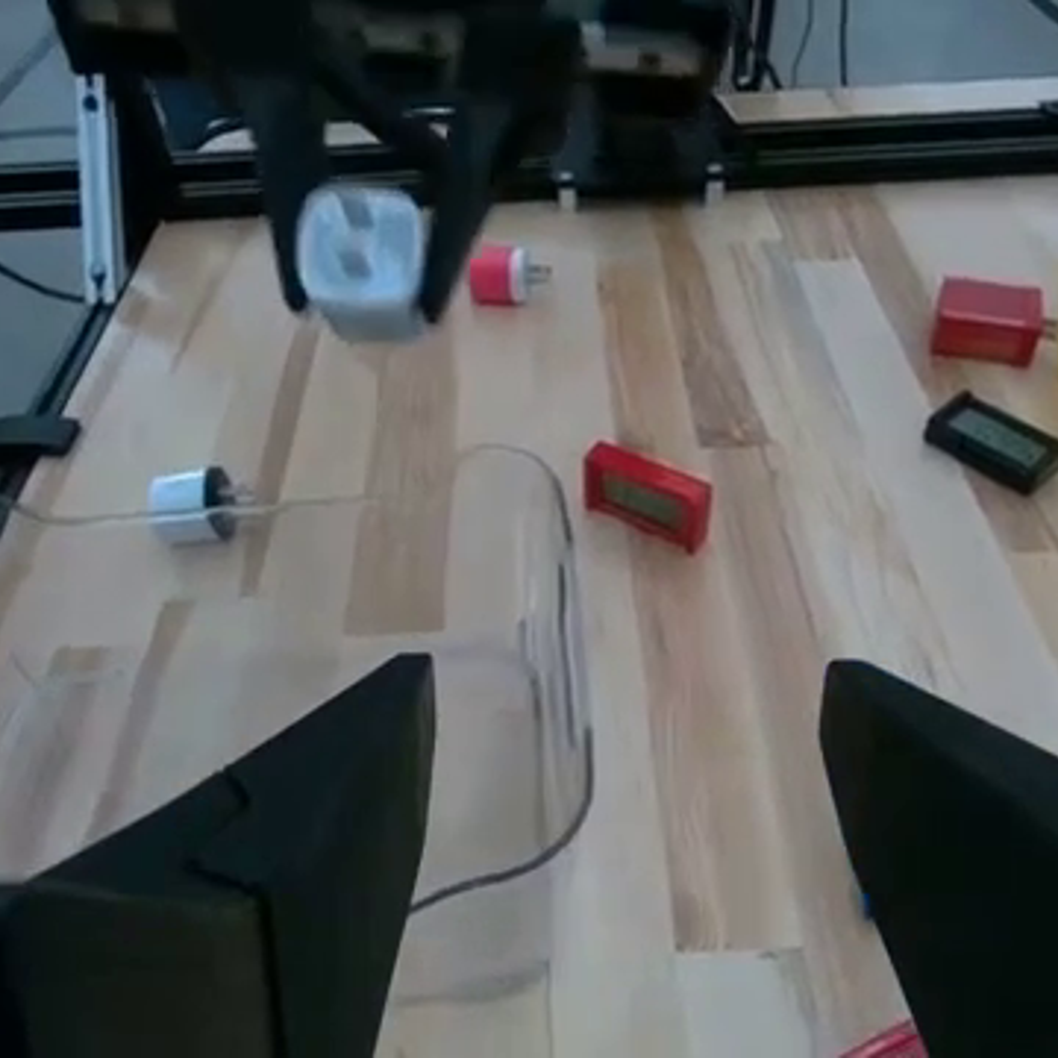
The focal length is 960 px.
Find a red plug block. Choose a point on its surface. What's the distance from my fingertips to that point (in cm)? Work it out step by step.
Where the fingertips would meet: at (632, 696), depth ~ 10.9 cm
Red plug block: at (988, 327), depth ~ 54.1 cm
Forward = object depth - fingertip depth = 54.1 - 10.9 = 43.2 cm
Right of the fingertips ~ 24.5 cm
Down from the fingertips ~ -13.6 cm
Total distance = sqrt(forward**2 + right**2 + down**2) = sqrt(43.2**2 + 24.5**2 + (-13.6)**2) = 51.5 cm
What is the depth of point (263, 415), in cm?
54.8
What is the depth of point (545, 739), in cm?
39.1
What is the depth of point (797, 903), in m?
0.339
